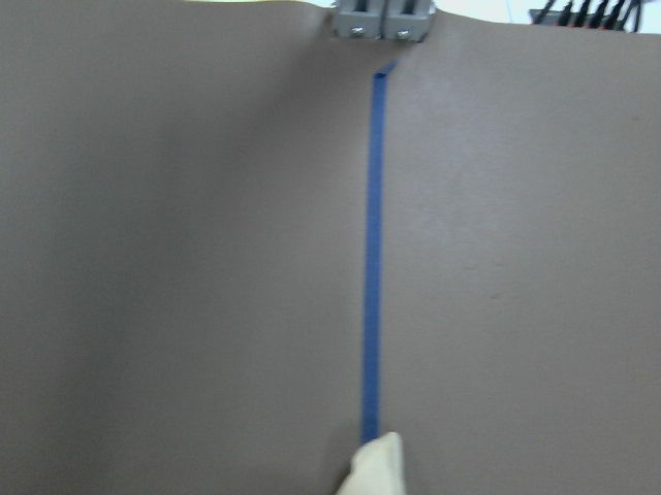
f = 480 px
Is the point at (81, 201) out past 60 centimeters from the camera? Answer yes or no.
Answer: No.
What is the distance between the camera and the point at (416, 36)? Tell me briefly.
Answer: That's 34.4 centimeters.
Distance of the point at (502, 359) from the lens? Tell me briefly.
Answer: That's 27.7 centimeters.
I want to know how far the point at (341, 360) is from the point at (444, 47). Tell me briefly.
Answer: About 24.0 centimeters.
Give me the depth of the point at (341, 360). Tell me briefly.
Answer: The point at (341, 360) sits about 27.3 centimeters away.
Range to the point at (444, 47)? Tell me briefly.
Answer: Close to 35.3 centimeters.
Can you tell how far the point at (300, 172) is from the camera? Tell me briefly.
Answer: It's roughly 31.3 centimeters from the lens.
